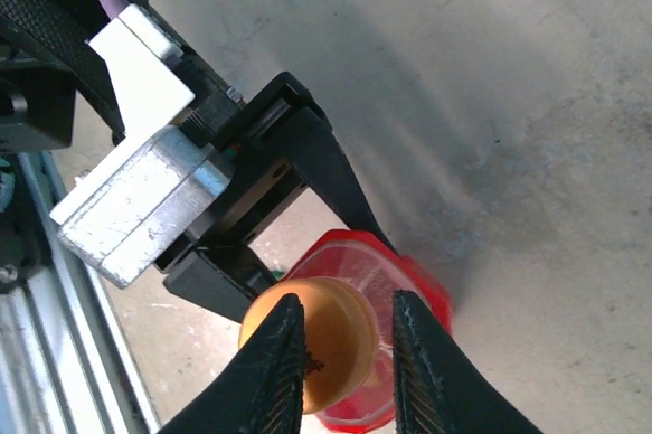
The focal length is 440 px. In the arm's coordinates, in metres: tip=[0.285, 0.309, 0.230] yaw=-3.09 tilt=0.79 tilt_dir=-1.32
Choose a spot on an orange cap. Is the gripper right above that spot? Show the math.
Orange cap: at (339, 319)
Going straight down, the gripper lands at: (352, 315)
Offset right in the image ~ -0.003 m
Offset up in the image ~ -0.001 m
Image right, in the arm's axes = (cos(yaw), sin(yaw)) = (cos(-3.09), sin(-3.09)) = (-0.999, -0.052)
Image up, in the arm's axes = (-sin(yaw), cos(yaw)) = (0.052, -0.999)
Move = offset right * image right + offset up * image up = -0.003 * (-0.999, -0.052) + (-0.001) * (0.052, -0.999) = (0.003, 0.001) m
Target = tip + move = (0.285, 0.309) + (0.003, 0.001) = (0.288, 0.310) m
Distance to move = sqrt(0.003**2 + 0.001**2) = 0.003 m
Lined up (within 0.02 m)? 0.003 < 0.02, so yes
